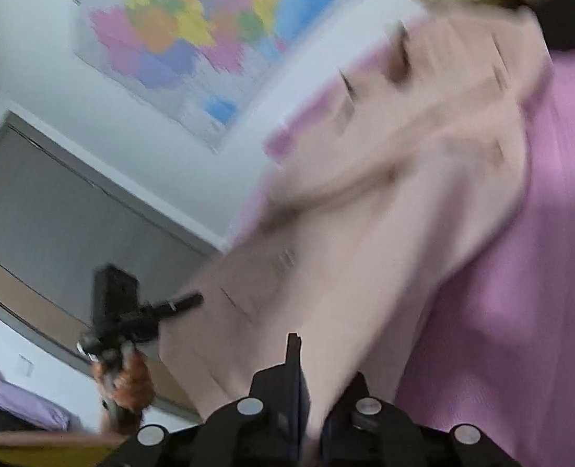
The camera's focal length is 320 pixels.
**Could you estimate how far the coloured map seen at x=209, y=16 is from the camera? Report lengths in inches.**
22.8 inches.

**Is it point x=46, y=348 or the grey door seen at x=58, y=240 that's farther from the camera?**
The grey door seen at x=58, y=240.

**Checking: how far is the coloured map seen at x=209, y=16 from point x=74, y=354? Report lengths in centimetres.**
143.8 centimetres.

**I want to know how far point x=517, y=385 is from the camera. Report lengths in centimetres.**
11.0 centimetres.

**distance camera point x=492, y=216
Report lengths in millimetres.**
156 millimetres.

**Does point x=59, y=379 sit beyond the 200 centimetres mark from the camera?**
No.

